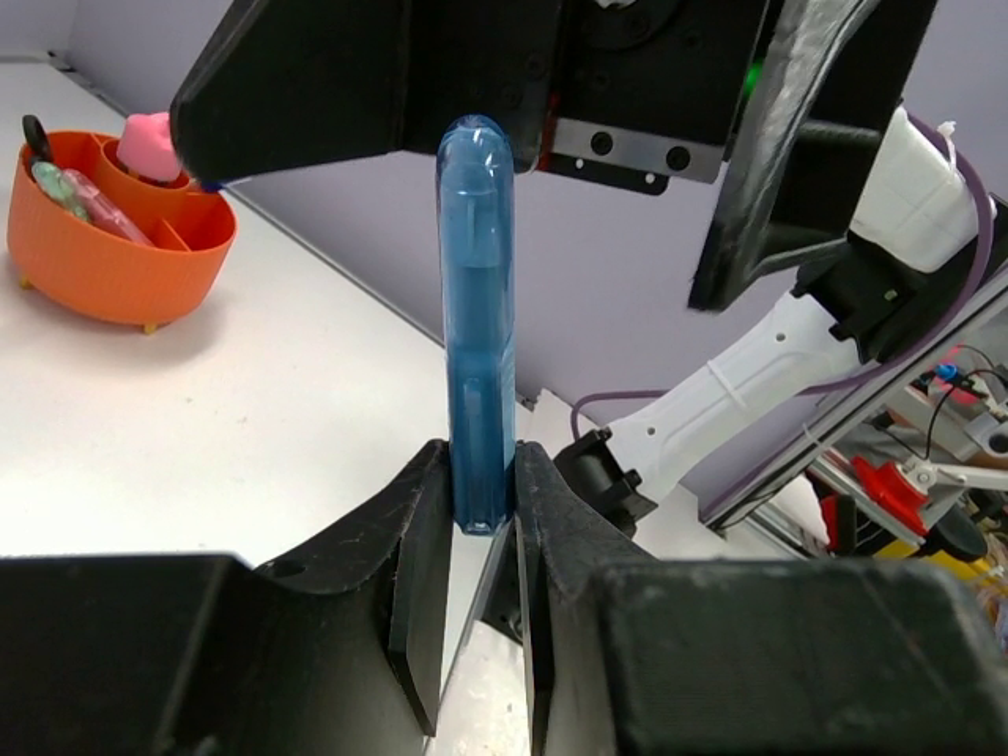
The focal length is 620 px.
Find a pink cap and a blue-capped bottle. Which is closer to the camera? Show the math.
Pink cap: pixel (145, 150), depth ≈ 43.7 cm
Blue-capped bottle: pixel (474, 156), depth ≈ 10.0 cm
Compare the depths: 10.0 < 43.7
Answer: blue-capped bottle
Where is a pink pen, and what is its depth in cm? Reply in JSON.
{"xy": [111, 219], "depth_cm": 43.4}
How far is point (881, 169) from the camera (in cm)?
31.9
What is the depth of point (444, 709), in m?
0.087
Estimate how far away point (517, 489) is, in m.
0.108
